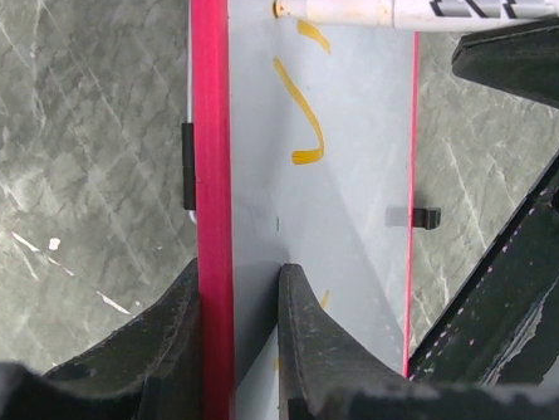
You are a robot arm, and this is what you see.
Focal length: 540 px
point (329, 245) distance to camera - 18.5 cm
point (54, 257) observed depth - 30.8 cm
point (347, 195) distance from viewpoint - 20.2 cm
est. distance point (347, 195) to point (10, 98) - 19.9 cm
